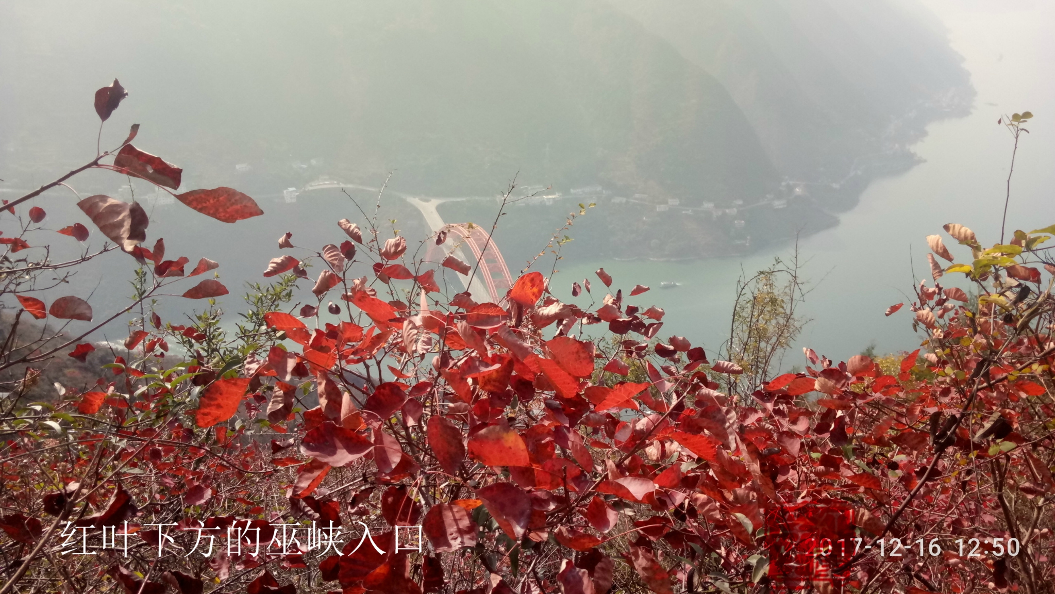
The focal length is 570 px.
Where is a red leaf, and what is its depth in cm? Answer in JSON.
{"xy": [221, 203], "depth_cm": 39.0}
